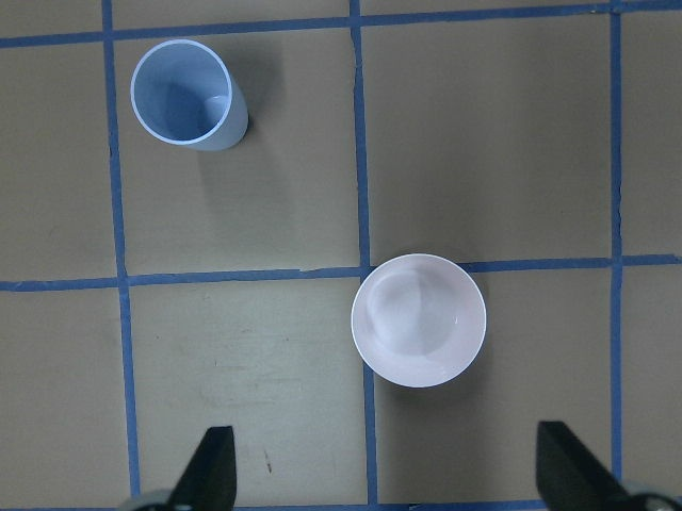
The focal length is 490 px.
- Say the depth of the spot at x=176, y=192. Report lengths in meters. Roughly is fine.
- 0.48 m
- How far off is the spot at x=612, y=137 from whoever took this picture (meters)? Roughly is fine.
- 0.46 m
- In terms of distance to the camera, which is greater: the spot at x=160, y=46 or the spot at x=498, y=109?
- The spot at x=498, y=109
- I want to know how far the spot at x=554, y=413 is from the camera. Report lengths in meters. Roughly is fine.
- 0.48 m
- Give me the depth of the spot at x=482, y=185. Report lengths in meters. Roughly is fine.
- 0.47 m
